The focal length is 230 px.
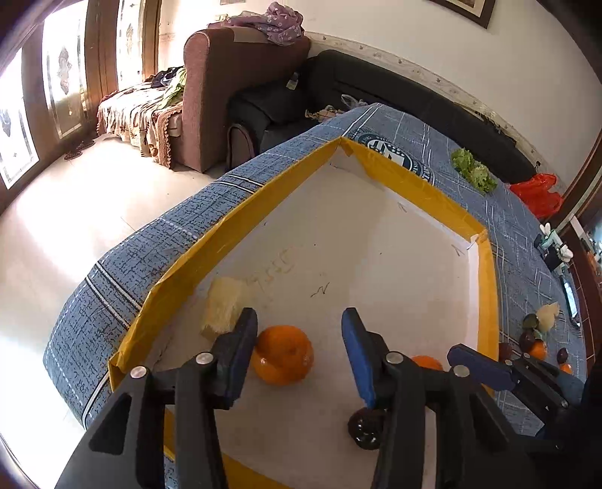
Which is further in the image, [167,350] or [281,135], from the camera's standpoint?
[281,135]

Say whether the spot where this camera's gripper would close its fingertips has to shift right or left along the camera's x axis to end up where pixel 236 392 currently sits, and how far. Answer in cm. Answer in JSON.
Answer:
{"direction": "left", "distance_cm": 2.2}

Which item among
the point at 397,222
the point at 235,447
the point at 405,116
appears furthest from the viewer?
the point at 405,116

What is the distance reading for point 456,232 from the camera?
0.249m

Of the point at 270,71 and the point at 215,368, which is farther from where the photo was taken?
the point at 270,71

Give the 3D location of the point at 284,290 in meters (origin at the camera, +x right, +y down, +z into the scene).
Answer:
(-0.011, 0.026, 0.162)

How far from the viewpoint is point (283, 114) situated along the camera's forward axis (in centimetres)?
107.7

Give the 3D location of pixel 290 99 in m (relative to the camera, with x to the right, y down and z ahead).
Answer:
(-0.056, -0.882, 1.121)

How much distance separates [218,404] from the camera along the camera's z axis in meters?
0.062

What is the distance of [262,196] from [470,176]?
1.554 ft

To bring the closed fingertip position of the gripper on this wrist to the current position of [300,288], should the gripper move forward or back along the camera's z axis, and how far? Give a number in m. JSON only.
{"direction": "forward", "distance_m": 0.035}

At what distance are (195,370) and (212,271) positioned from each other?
0.298ft

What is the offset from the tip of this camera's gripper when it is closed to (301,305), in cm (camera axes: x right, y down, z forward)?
(0.1, 0.1, 2.8)

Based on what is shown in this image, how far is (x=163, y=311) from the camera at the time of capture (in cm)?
10.9

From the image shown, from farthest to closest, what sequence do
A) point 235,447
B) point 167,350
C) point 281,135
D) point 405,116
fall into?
point 281,135 > point 405,116 > point 167,350 > point 235,447

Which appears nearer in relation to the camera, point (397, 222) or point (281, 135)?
point (397, 222)

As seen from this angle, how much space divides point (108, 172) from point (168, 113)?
28.07 inches

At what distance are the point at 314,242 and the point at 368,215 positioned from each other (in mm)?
78

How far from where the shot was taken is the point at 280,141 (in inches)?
41.20

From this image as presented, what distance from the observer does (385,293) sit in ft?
0.595

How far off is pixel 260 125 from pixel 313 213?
107.0 cm

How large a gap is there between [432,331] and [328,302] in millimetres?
99

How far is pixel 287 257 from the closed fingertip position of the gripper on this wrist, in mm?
58

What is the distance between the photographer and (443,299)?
7.54 inches

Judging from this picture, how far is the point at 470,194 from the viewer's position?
34.8 cm

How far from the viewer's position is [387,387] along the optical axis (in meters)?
0.066

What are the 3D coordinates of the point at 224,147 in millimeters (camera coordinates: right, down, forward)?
(-466, -655, 1278)
